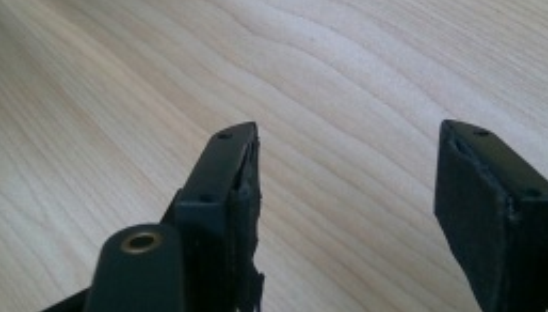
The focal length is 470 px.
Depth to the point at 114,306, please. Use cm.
Somewhere near 5.9 cm.
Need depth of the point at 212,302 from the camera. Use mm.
Maybe 76 mm.
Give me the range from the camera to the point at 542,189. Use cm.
I'd estimate 6.9 cm.
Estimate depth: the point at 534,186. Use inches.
Close to 2.7 in.
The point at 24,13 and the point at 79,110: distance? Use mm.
Around 61 mm, point to point.
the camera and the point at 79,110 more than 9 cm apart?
Yes
